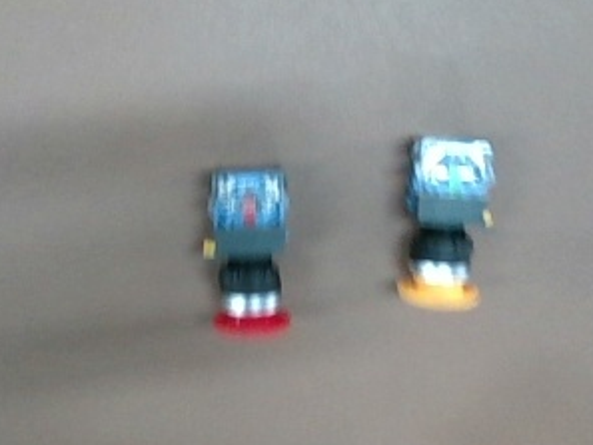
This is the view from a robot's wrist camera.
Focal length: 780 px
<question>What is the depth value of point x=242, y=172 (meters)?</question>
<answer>Estimated at 0.351 m.</answer>
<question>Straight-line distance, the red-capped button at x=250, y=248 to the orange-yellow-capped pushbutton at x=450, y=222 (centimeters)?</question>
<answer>The distance is about 9.2 cm.</answer>
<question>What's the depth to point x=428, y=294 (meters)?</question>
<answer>Close to 0.366 m.</answer>
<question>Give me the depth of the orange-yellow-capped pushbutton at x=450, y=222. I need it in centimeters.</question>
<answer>35.7 cm, roughly.</answer>
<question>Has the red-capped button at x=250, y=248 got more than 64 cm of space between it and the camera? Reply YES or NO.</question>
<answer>NO</answer>
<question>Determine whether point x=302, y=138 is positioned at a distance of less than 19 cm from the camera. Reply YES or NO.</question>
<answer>NO</answer>
